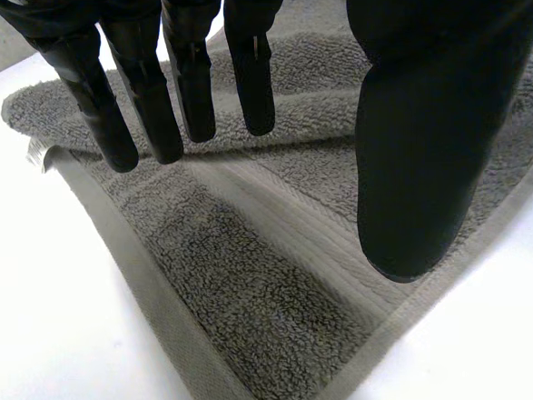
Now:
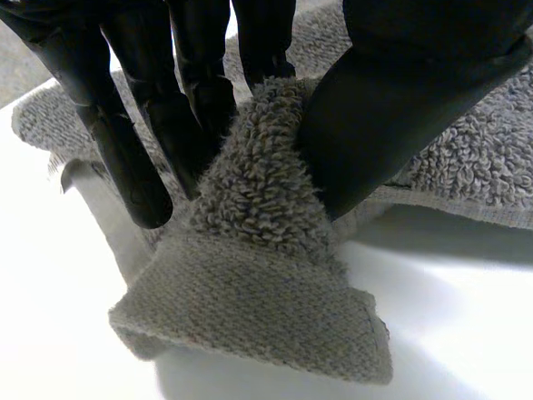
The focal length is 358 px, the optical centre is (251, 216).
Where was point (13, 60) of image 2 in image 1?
out of view
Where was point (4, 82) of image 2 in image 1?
out of view
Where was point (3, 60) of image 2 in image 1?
out of view
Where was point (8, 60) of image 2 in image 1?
out of view
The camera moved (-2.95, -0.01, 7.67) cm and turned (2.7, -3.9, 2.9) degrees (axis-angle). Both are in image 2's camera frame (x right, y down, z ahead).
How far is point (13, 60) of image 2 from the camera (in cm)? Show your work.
In image 1: out of view, so can't triangulate
Depth by eye ≈ 61.7 cm
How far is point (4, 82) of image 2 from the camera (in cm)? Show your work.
In image 1: out of view, so can't triangulate
Depth by eye ≈ 61.8 cm
